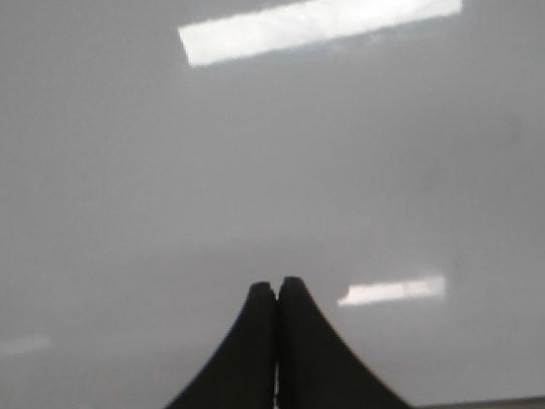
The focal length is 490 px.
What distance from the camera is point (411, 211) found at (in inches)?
10.36

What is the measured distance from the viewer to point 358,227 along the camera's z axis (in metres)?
0.266

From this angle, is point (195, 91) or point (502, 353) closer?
point (502, 353)

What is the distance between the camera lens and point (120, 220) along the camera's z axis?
0.275 m

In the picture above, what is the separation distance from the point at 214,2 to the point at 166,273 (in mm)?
160

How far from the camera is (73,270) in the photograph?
0.273m

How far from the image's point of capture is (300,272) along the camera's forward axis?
0.267m

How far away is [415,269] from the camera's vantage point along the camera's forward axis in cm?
26.2

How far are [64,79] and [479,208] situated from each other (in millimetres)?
245

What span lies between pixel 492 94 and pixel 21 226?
0.266m

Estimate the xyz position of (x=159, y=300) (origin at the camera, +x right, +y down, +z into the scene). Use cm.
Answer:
(-6.0, 5.1, 26.8)

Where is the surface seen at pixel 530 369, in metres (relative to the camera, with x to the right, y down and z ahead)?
(0.128, 0.081, 0.250)

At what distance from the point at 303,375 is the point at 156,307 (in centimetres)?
20.4

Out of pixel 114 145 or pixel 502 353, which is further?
pixel 114 145

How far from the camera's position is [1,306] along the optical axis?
27.5cm

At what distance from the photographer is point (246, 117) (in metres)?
0.276

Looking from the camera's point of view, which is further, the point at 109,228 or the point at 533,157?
the point at 109,228

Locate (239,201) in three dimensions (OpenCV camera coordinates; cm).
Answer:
(-1.8, -0.1, 27.1)

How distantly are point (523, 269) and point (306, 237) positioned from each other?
0.112m

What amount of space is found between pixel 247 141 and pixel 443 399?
0.166m

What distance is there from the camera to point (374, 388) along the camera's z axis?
73 millimetres
